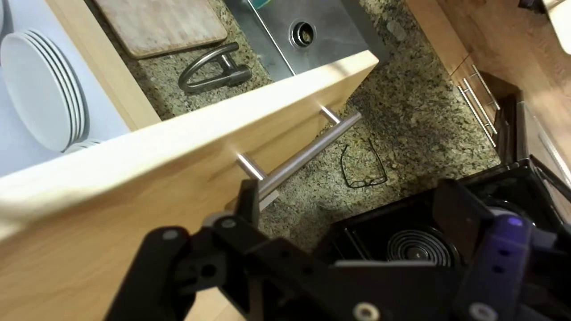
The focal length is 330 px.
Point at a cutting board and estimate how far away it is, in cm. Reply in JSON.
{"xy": [159, 27], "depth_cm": 100.2}
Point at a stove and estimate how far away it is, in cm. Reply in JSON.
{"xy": [405, 231], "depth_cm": 104.4}
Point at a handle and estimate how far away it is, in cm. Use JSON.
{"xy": [237, 74], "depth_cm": 113.8}
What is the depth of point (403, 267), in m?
0.096
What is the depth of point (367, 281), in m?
0.088
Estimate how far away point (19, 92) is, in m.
0.630
